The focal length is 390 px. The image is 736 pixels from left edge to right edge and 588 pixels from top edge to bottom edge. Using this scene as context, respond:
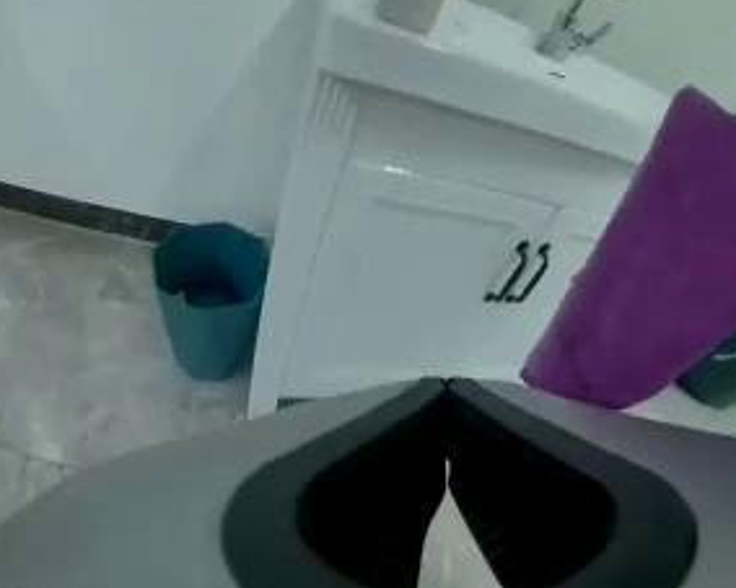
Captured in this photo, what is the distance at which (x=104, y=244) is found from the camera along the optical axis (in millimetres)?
1005

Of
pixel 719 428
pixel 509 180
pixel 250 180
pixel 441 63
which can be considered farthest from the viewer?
pixel 719 428

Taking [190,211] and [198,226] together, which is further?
[190,211]

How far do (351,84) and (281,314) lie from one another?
0.338m

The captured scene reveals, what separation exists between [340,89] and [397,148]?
3.45 inches

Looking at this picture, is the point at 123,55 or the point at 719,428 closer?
the point at 123,55

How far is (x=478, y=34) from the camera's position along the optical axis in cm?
62.7

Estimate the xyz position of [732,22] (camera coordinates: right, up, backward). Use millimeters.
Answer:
(1156, 813, -706)

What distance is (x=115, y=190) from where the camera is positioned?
3.034 feet

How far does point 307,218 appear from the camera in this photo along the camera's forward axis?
0.440m

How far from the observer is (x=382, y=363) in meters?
0.700

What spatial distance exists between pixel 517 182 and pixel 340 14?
0.283m

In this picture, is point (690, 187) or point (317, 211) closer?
point (690, 187)

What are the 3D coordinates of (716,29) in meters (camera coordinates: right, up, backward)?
(1.089, 0.780, -0.732)

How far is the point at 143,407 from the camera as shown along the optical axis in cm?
79.4

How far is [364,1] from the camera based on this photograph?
437 millimetres

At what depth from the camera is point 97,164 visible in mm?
868

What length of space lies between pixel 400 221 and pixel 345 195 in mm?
77

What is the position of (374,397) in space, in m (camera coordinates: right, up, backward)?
(0.001, -0.027, -0.105)

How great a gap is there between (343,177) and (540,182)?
239mm

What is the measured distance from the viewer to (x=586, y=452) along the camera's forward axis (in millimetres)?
70

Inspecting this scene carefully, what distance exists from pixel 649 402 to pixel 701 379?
0.249m

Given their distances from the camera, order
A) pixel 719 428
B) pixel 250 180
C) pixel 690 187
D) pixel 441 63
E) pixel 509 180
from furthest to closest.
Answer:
pixel 719 428 > pixel 250 180 > pixel 509 180 > pixel 441 63 > pixel 690 187
